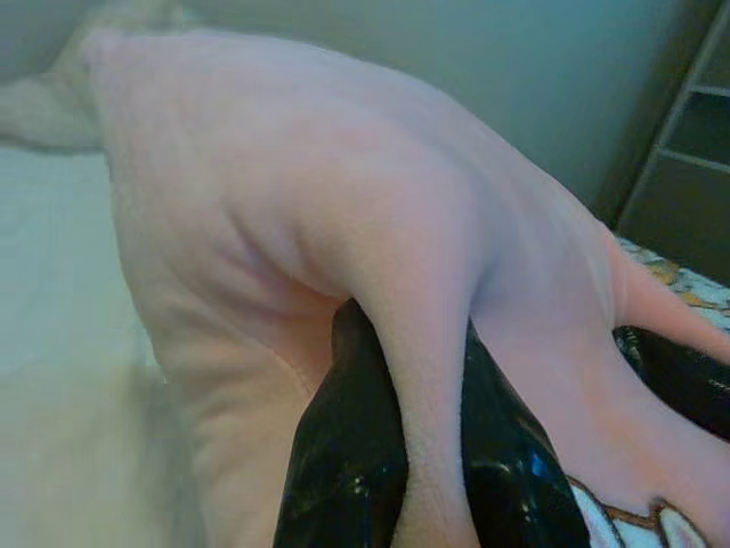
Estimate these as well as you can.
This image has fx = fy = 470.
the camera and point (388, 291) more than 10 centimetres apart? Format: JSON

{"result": false}

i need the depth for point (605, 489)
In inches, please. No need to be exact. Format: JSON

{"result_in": 4}

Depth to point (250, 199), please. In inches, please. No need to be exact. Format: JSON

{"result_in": 4}

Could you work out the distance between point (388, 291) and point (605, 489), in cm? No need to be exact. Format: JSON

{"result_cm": 7}

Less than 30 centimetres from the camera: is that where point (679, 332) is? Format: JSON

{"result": true}

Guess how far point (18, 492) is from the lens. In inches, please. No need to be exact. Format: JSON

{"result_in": 11}

